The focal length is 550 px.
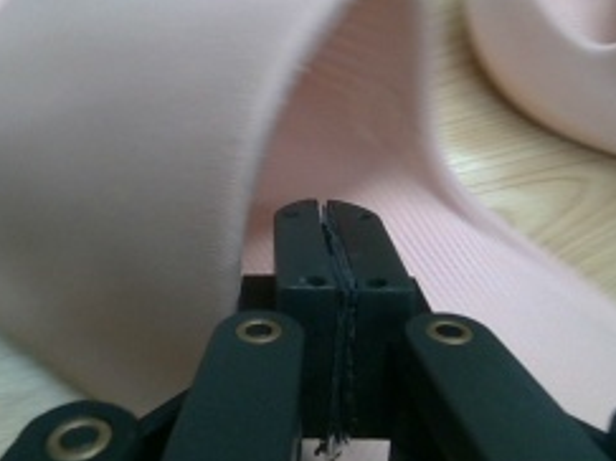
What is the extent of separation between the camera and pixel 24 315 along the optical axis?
0.418 ft

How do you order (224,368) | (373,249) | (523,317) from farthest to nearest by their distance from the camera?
(523,317)
(373,249)
(224,368)

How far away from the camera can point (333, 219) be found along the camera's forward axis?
11.1cm

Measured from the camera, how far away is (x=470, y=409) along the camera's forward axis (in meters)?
0.061

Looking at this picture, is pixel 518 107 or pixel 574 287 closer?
pixel 574 287

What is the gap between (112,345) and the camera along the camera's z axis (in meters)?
0.108

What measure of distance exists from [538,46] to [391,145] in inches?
2.35

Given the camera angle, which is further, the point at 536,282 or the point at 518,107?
the point at 518,107

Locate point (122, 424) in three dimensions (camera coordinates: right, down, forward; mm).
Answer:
(-21, 22, 60)

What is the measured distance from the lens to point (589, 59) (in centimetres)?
18.2

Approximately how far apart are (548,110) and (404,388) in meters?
0.152

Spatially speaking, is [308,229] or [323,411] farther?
[308,229]

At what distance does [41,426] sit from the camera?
0.192 feet

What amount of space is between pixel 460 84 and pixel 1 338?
0.177 m

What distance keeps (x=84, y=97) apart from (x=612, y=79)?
0.533 feet

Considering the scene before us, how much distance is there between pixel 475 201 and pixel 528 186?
25mm

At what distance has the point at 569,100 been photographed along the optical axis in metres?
0.190

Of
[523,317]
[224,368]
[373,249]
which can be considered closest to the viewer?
[224,368]

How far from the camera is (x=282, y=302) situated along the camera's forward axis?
0.269ft

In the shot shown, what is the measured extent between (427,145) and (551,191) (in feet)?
0.174

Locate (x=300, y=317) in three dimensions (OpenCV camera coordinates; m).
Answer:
(-0.001, 0.013, 0.082)

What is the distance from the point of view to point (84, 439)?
5.8cm

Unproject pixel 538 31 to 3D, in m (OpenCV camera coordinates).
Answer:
(0.074, -0.064, 0.183)
